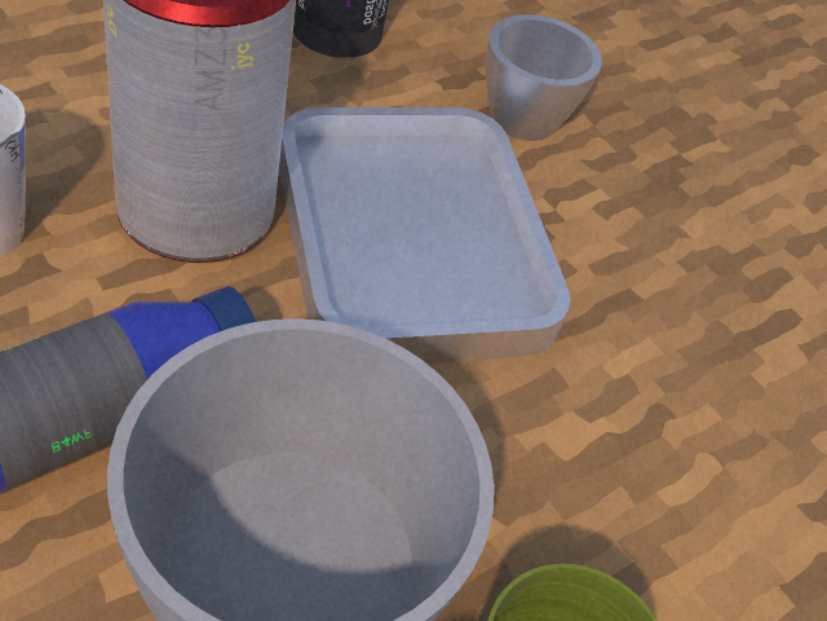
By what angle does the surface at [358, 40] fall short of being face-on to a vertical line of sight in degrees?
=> 90°
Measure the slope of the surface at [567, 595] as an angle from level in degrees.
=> 90°
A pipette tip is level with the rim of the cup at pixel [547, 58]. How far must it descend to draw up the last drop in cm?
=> 3.7 cm
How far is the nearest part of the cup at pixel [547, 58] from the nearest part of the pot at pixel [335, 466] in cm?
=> 19.1 cm
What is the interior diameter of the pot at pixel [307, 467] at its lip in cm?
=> 10.2 cm
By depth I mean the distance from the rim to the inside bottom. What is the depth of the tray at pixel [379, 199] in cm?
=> 1.2 cm
